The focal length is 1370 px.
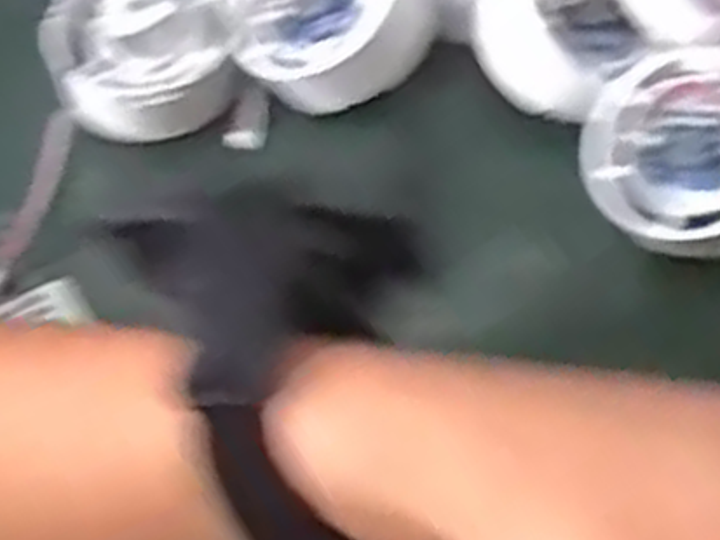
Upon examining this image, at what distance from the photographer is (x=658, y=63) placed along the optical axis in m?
0.382

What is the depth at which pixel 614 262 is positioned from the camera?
1.396ft

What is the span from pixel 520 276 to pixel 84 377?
17.7 cm

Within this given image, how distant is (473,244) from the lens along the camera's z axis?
1.387 ft

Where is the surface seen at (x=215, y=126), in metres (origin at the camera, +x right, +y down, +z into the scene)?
(-0.044, -0.044, 0.421)

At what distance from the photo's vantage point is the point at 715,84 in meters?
0.371

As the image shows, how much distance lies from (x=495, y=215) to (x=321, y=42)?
7.7 centimetres

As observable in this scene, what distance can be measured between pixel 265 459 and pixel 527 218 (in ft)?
0.563

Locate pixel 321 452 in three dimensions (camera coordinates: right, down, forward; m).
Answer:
(-0.007, 0.036, 0.267)

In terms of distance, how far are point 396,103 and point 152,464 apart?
17.4 centimetres

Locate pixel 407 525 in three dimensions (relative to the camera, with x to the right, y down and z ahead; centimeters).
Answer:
(0.9, 5.0, 26.9)

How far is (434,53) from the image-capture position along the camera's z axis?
420 mm

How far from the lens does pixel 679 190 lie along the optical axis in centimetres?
37.2

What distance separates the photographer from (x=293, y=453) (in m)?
0.269

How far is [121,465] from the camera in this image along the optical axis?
0.282 m

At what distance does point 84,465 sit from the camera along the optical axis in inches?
11.18
